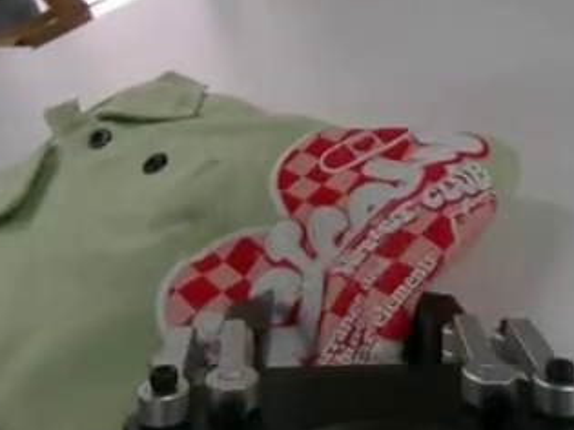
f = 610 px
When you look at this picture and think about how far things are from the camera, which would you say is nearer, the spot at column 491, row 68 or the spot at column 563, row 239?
The spot at column 563, row 239
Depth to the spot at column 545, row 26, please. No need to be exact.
Around 368 millimeters
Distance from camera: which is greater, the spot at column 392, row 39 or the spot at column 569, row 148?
The spot at column 392, row 39
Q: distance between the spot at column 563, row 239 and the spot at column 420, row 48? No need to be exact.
Around 213 millimeters
